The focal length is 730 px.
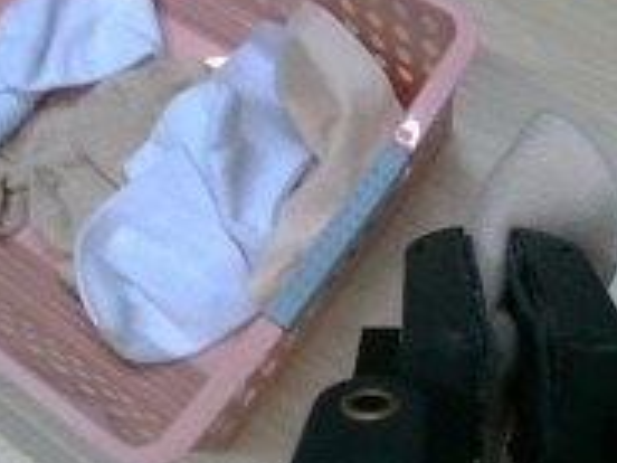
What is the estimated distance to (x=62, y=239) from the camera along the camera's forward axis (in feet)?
1.178

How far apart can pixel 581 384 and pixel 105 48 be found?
14.63 inches

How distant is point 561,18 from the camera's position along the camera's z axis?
372mm

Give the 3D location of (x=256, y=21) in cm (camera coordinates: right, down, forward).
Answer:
(-2.6, -11.3, 40.3)

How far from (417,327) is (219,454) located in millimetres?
265

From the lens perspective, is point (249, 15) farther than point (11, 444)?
Yes

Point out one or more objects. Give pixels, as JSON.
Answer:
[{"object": "basket", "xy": [219, 424]}]

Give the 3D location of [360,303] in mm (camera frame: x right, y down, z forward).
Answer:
(25, 33, 339)

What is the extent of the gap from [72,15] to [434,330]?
1.236 feet

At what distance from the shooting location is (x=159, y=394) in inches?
13.37

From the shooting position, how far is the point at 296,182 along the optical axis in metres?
0.351

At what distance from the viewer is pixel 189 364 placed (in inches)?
13.50

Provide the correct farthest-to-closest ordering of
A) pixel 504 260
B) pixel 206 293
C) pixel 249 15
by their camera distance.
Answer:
pixel 249 15
pixel 206 293
pixel 504 260

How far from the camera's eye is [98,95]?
0.392 meters

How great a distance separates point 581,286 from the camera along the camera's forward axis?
0.087m

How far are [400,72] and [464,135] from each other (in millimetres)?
45

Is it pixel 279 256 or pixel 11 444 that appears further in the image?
pixel 11 444

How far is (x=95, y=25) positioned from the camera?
0.409 metres
